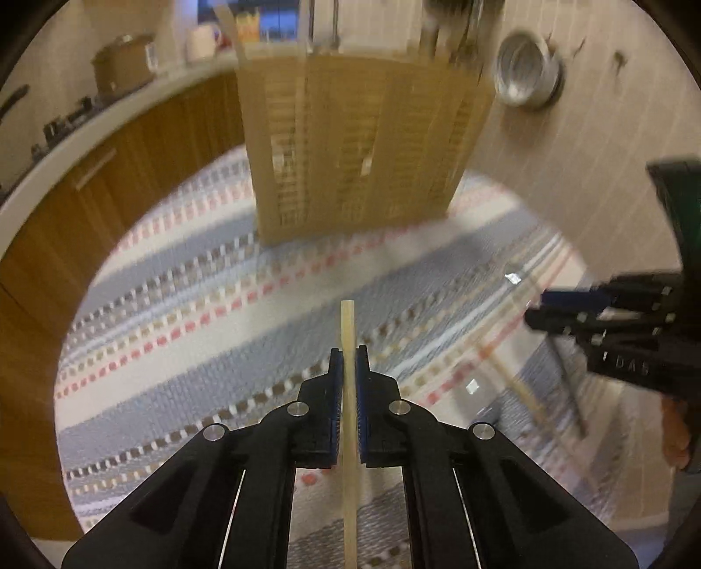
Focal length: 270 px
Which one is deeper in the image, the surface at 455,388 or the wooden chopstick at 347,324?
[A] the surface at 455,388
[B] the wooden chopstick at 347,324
[A] the surface at 455,388
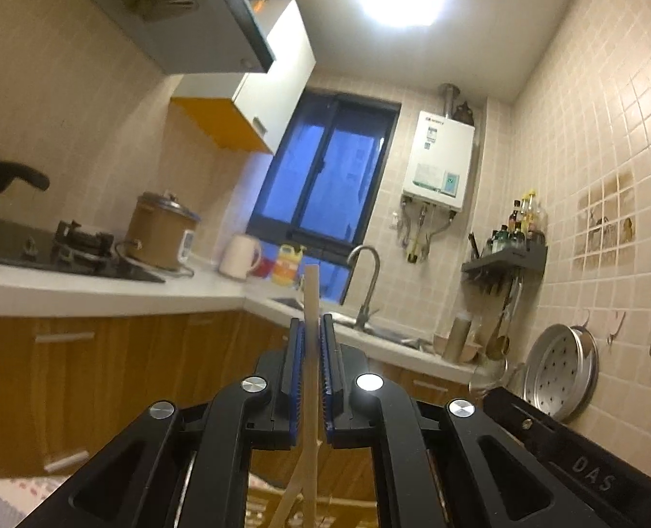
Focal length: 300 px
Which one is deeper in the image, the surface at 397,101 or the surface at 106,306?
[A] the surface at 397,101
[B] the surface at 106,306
[A] the surface at 397,101
